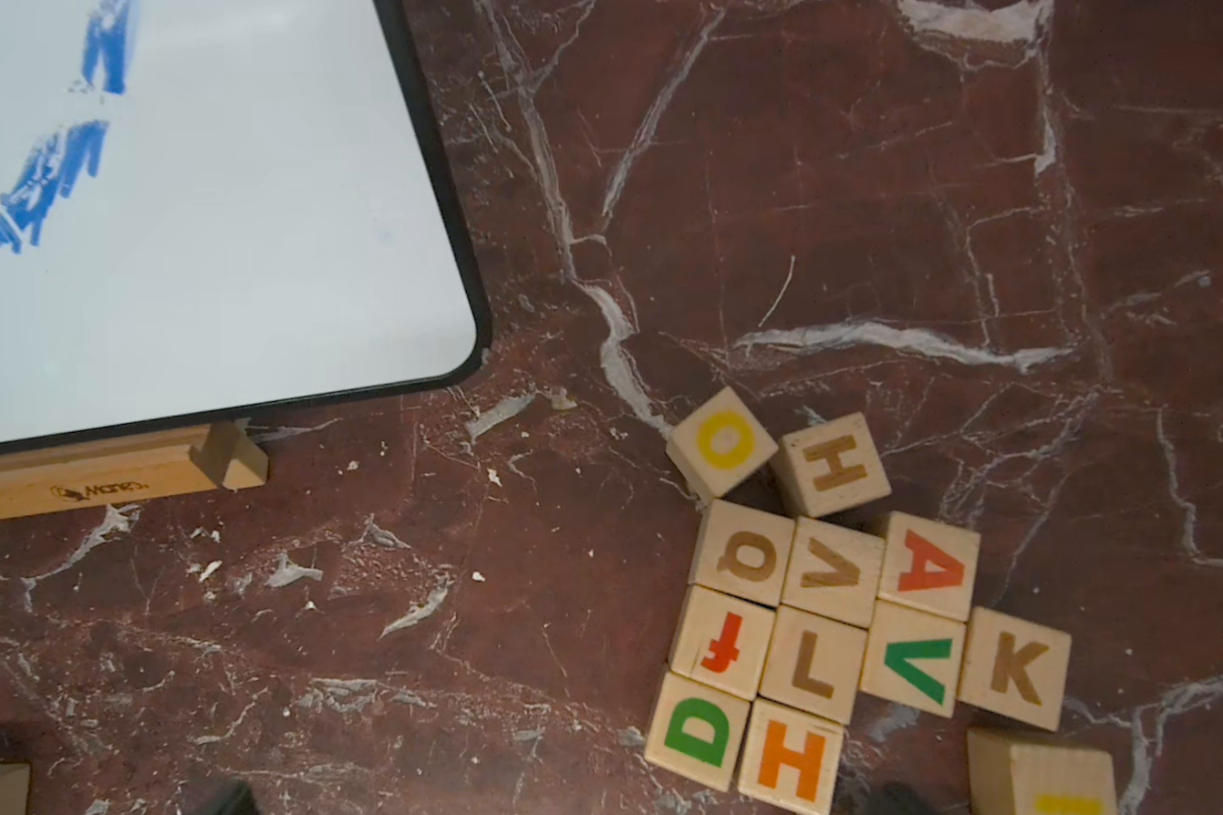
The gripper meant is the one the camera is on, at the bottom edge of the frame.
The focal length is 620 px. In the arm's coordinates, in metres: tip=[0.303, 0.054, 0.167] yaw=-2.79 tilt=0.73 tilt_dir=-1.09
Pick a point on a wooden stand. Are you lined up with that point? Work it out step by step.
Wooden stand: pixel (187, 459)
Going straight down, the gripper lands at: (607, 705)
Error right in the picture ≈ -0.148 m
Error up in the picture ≈ 0.081 m
Picture right, in the arm's axes = (cos(yaw), sin(yaw)) = (cos(-2.79), sin(-2.79)) = (-0.939, -0.344)
Picture up, in the arm's axes = (-sin(yaw), cos(yaw)) = (0.344, -0.939)
Move = error right × picture right + error up × picture up = -0.148 × (-0.939, -0.344) + 0.081 × (0.344, -0.939) = (0.167, -0.025) m
New position = tip + move = (0.303, 0.054) + (0.167, -0.025) = (0.470, 0.029) m
Distance to move = √(0.167² + (-0.025)²) = 0.169 m
Lined up (within 0.02 m)? 0.169 ≥ 0.02, so no
